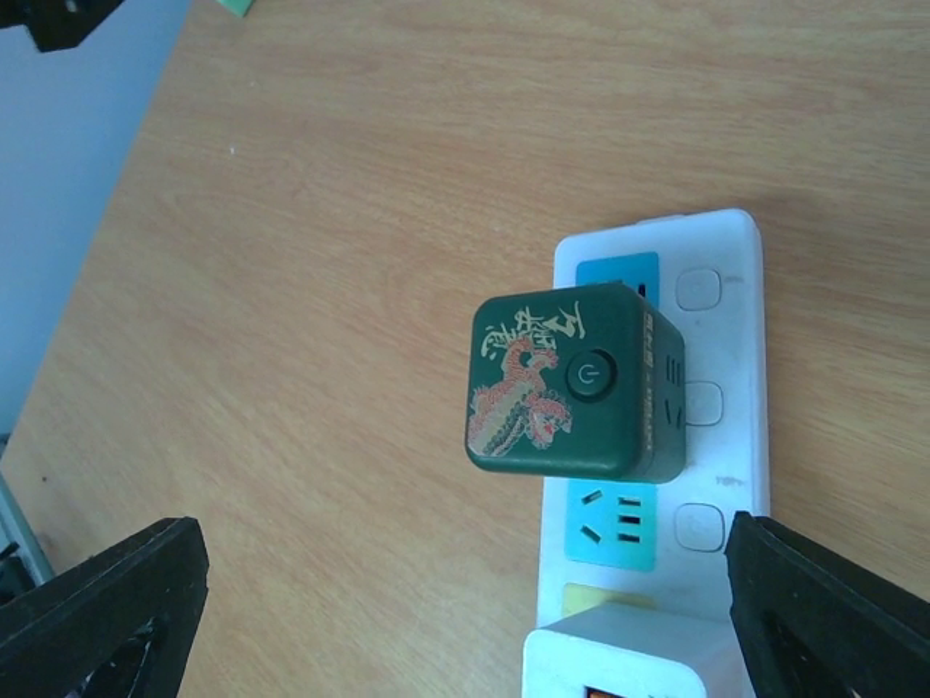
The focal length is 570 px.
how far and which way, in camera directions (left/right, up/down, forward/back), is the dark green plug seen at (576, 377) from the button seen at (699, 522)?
left: 4.7 centimetres, up: 5.0 centimetres and back: 2.9 centimetres

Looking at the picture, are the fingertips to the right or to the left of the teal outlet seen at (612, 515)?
left

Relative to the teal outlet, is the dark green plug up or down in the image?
up

